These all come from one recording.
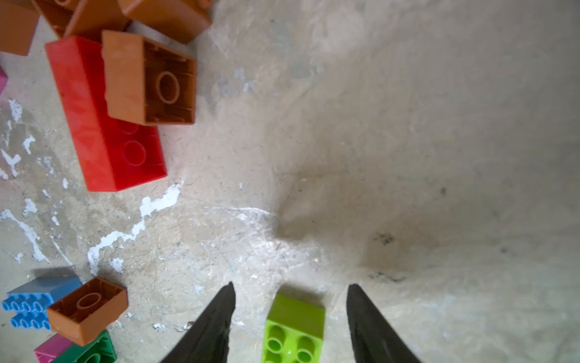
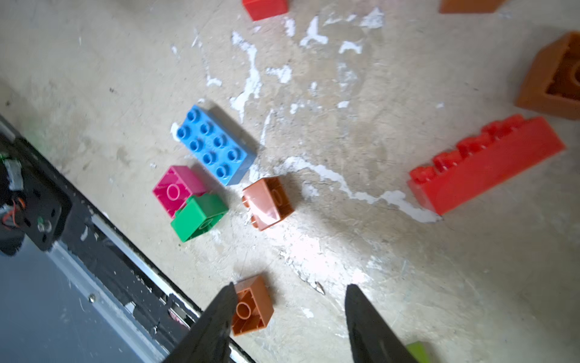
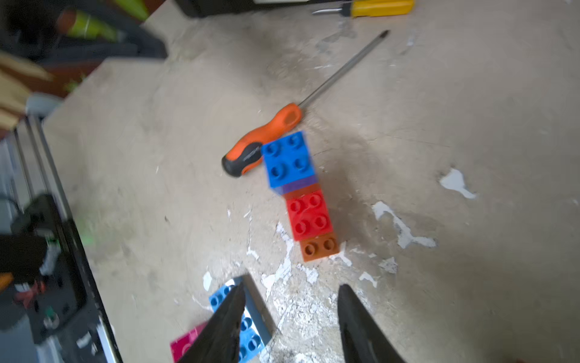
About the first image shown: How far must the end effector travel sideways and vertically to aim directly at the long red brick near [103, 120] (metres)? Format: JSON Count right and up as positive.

{"right_m": -0.086, "up_m": 0.069}

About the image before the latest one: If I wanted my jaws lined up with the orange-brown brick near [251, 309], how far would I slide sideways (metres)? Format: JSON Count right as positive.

{"right_m": -0.031}

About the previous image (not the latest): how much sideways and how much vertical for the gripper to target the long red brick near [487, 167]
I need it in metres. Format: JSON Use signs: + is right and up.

{"right_m": 0.106, "up_m": 0.045}

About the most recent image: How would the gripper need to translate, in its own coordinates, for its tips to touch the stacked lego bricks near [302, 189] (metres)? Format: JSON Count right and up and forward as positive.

{"right_m": 0.009, "up_m": 0.015, "forward_m": 0.071}

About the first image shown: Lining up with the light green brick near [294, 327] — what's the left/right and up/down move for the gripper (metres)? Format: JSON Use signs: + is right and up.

{"right_m": 0.003, "up_m": -0.026}

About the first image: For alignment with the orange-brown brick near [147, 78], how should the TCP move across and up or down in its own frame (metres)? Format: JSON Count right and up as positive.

{"right_m": -0.063, "up_m": 0.085}

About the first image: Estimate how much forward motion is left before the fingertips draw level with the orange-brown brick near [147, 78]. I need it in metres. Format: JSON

{"result_m": 0.035}

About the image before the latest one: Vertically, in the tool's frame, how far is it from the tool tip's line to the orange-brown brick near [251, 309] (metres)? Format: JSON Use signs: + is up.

{"up_m": -0.072}

